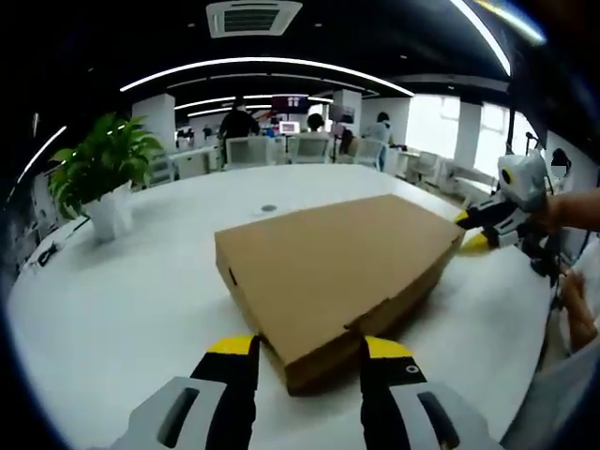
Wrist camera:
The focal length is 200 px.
**Question:** From the viewpoint of this shot, is the shoe box at (337, 259) under 0.3 ft away?
**Answer:** No

**Question:** The spot at pixel (354, 154) farther than the spot at pixel (358, 221) by?
**Answer:** 7.9 ft

**Question:** Give me the range from the camera to the spot at pixel (352, 89).
**Answer:** 14.1 ft

